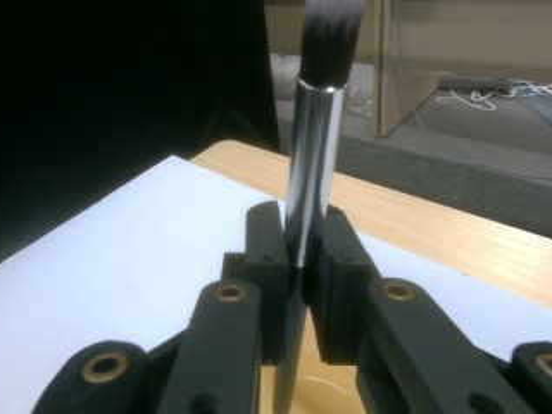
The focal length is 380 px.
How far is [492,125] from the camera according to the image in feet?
5.793

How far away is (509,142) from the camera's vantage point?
64.82 inches

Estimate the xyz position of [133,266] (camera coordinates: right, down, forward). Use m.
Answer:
(-0.141, 0.059, 0.365)

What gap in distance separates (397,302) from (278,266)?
0.075ft

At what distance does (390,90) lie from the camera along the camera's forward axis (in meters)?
1.678

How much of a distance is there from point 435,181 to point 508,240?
1342 millimetres

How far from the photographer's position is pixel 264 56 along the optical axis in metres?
1.203

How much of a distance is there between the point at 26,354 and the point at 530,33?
1570mm

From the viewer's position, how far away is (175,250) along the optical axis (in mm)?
375

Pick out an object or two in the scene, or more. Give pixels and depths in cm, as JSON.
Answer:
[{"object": "holder", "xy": [318, 388], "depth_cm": 24.8}, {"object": "dark bristles", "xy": [335, 38], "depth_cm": 6.1}]

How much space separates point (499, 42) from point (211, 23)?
984mm

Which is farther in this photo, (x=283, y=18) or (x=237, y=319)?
(x=283, y=18)

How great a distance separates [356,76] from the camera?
220.2 cm

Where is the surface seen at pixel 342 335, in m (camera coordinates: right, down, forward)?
(0.014, 0.026, 0.078)

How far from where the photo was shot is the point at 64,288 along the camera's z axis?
351 mm

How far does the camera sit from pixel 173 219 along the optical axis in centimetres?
41.3

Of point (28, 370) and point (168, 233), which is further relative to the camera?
point (168, 233)

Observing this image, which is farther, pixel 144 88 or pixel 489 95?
pixel 489 95
